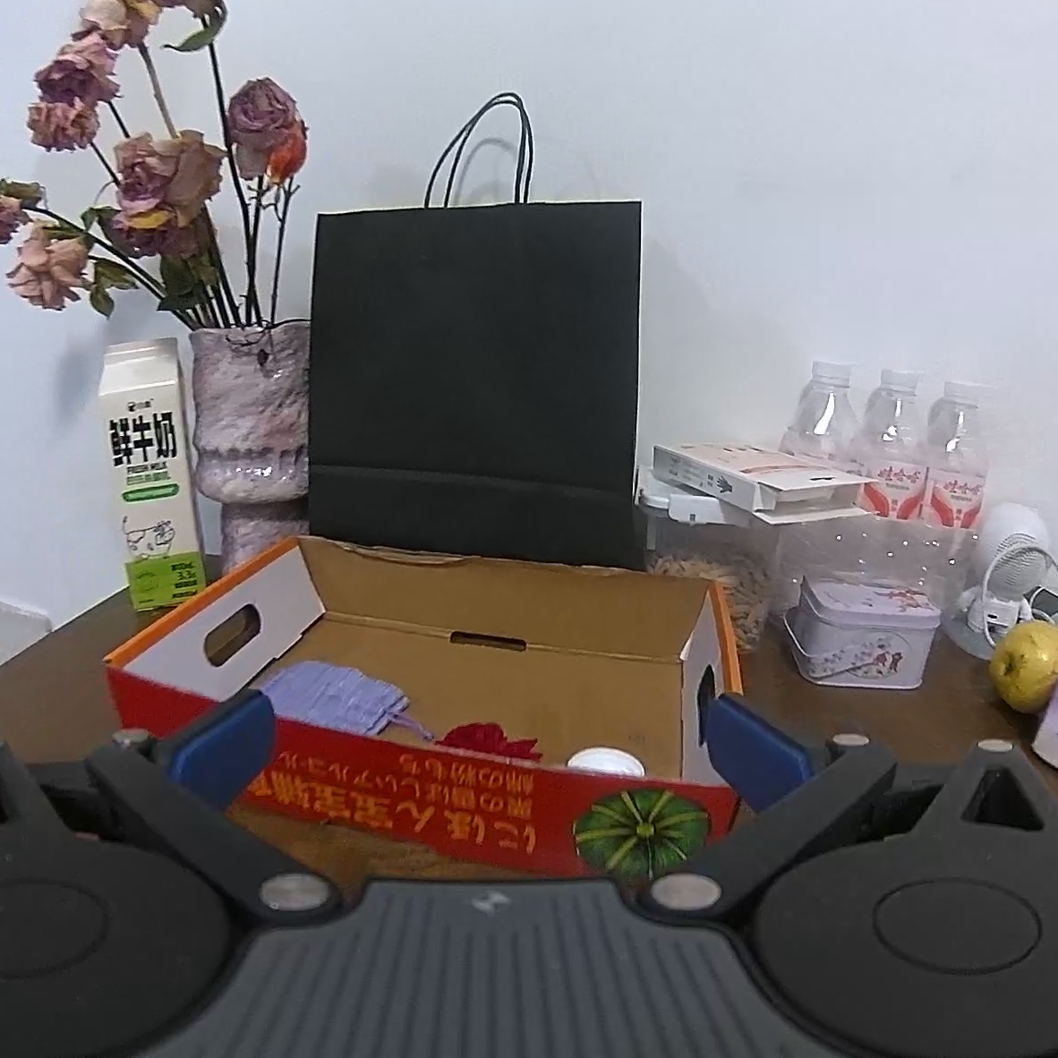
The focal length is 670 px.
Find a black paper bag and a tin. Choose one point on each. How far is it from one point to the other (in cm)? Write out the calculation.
Black paper bag: at (479, 383), depth ≈ 46.4 cm
Tin: at (864, 634), depth ≈ 42.1 cm
Difference across the image ≈ 32.8 cm
Depth difference = 46.4 - 42.1 = 4.3 cm
Straight-line distance = √(difference across the image² + depth difference²) = √(32.8² + 4.3²) = 33.1 cm
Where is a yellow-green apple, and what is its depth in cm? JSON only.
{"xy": [1032, 665], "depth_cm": 35.2}
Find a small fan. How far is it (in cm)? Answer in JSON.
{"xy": [1016, 558], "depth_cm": 43.0}
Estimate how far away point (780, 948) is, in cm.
4.5
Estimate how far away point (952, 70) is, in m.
0.370
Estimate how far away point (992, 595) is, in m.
0.451
